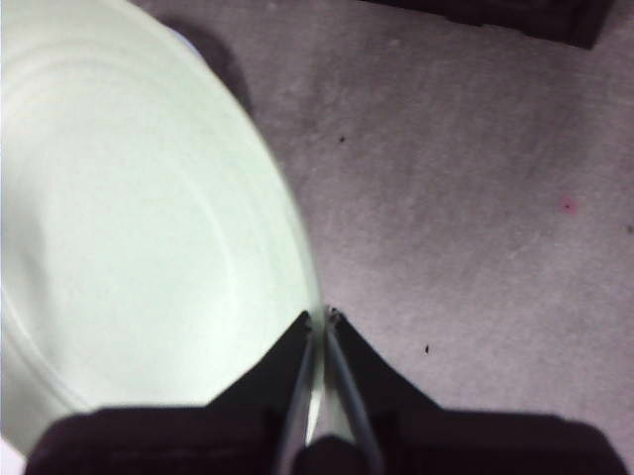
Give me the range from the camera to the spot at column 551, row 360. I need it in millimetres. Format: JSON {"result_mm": 293}
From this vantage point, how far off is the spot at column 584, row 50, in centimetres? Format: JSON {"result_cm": 28}
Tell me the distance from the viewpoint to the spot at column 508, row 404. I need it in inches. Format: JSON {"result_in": 12}
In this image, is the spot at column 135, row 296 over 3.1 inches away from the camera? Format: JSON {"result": true}
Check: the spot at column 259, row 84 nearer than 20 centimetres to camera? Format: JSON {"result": false}
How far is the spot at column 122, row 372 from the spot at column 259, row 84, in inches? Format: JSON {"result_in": 10}
